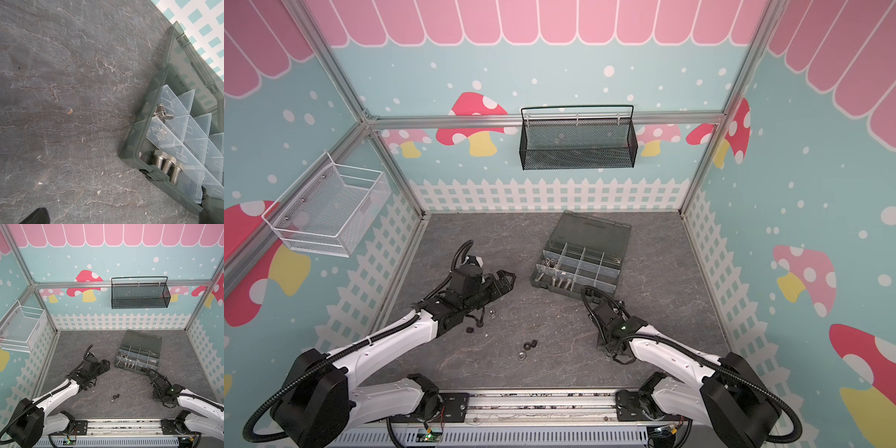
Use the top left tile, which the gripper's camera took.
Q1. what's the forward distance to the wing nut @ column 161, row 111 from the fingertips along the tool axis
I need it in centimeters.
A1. 20.7 centimetres.

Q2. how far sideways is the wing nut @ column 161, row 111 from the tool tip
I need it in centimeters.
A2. Right 7.8 centimetres.

